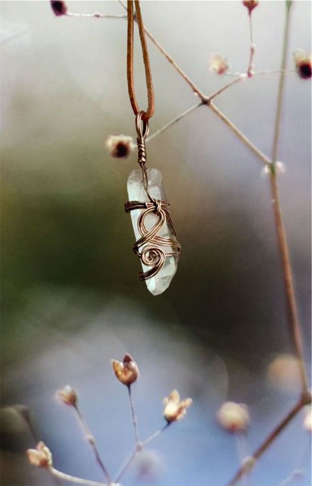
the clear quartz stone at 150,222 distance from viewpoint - 15.9 centimetres
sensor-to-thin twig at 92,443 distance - 20.1 centimetres
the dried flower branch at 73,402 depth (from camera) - 20.3 centimetres
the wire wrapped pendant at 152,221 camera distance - 15.9 centimetres
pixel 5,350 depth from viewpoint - 20.5 centimetres
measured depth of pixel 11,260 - 21.0 centimetres
